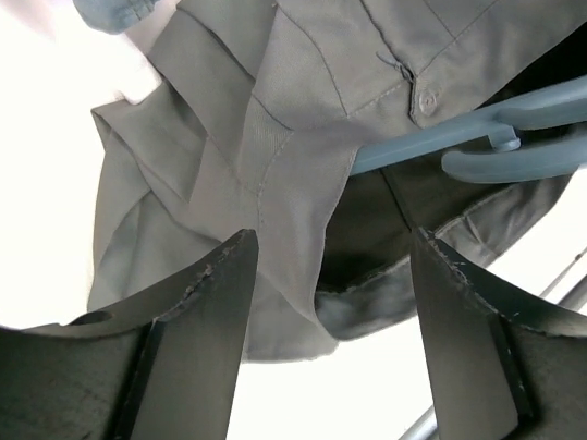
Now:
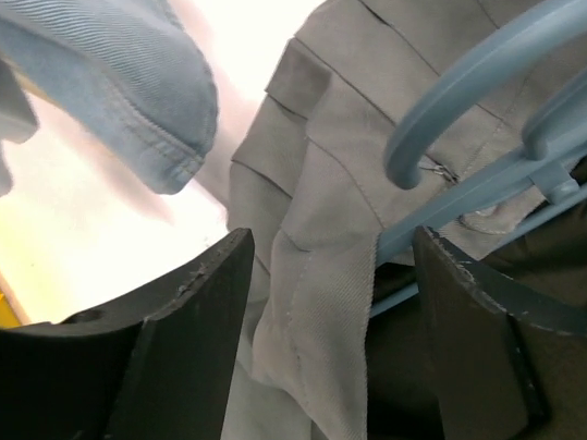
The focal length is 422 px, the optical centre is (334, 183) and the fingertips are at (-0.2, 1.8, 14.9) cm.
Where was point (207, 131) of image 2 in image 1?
out of view
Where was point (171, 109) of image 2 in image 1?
out of view
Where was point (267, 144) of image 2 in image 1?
[220, 0]
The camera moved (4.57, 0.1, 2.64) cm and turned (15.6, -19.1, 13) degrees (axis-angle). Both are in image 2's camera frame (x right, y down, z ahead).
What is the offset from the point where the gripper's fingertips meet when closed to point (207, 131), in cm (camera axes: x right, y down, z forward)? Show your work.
In image 1: out of view, so can't triangulate
Depth ≈ 22.5 cm
Right of the camera = (x - centre x) × depth / focal length = (207 - 334) × 22.5 / 422 = -6.8 cm
Down from the camera = (y - centre y) × depth / focal length = (131 - 183) × 22.5 / 422 = -2.8 cm
From the fingertips = (right, down, depth) - fingertips = (-6.8, -2.8, 22.5) - (-0.2, 1.8, 14.9) = (-6.6, -4.6, 7.6) cm
Would closing now pinch that exact spot? no
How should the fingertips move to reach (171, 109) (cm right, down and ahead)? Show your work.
In image 1: out of view, so can't triangulate
Depth ≈ 18.8 cm
Right of the camera = (x - centre x) × depth / focal length = (171 - 334) × 18.8 / 422 = -7.3 cm
Down from the camera = (y - centre y) × depth / focal length = (109 - 183) × 18.8 / 422 = -3.3 cm
From the fingertips = (right, down, depth) - fingertips = (-7.3, -3.3, 18.8) - (-0.2, 1.8, 14.9) = (-7.1, -5.1, 3.9) cm
Would closing now pinch that exact spot? no
